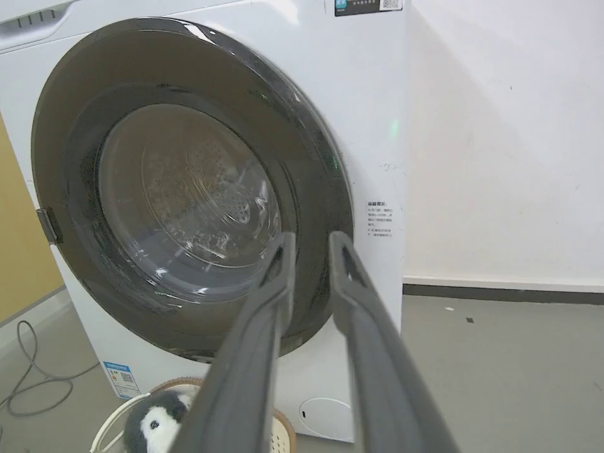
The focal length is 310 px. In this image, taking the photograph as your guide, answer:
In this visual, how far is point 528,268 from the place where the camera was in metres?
0.878

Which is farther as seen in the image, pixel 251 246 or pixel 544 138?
pixel 544 138

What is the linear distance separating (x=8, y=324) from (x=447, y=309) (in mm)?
1399

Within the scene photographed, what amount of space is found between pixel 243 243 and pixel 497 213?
72.2 centimetres

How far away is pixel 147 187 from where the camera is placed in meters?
0.500

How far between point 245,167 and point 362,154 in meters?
0.169

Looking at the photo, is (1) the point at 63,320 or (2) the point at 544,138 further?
(1) the point at 63,320

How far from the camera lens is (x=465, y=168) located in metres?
0.812

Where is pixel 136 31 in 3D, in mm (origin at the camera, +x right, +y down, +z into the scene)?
(-178, -211, 325)

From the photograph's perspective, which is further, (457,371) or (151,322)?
(457,371)

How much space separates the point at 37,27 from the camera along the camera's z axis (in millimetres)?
411

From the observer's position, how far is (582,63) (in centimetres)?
66.1

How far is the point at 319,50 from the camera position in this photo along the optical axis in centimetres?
32.7

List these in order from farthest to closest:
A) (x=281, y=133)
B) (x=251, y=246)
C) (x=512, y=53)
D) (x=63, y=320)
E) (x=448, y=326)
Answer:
(x=63, y=320) > (x=448, y=326) > (x=512, y=53) > (x=251, y=246) > (x=281, y=133)

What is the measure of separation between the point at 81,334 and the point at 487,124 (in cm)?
135.3

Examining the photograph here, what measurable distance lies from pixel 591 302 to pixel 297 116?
1.074m

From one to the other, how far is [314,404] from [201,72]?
0.545m

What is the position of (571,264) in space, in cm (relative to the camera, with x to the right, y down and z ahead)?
(76.9, 10.9, 84.4)

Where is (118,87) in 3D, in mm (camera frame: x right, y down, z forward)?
(-224, -169, 372)

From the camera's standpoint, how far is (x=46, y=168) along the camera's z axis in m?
0.449

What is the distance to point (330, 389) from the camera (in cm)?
52.1

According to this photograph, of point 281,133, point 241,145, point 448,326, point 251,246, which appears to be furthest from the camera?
point 448,326

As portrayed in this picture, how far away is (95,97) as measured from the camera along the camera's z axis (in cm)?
38.5
